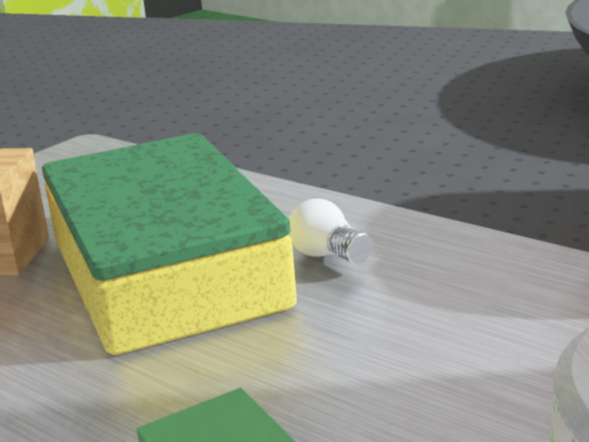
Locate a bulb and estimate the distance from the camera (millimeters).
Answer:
[327, 232], 352 millimeters

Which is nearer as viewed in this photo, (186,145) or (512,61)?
(186,145)

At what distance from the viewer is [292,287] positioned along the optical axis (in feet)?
1.079

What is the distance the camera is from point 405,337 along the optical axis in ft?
1.024

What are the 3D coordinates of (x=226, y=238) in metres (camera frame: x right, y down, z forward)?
(-0.022, 0.005, 0.312)

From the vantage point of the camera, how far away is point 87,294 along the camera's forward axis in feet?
1.071

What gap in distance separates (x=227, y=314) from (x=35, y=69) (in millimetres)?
389

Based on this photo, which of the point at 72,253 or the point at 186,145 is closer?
the point at 72,253

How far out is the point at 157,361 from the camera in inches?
12.18

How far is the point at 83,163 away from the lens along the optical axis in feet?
1.249

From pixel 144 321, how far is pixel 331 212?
0.278ft

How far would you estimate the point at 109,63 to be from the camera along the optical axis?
2.157 feet

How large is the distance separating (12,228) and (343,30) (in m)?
0.381

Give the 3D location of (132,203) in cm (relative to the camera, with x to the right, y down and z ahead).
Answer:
(-5.7, -0.6, 34.0)

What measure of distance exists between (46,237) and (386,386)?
17.4 cm

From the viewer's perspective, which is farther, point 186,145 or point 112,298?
point 186,145

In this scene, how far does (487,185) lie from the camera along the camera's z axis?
0.424 metres

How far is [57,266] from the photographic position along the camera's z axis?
1.234 ft
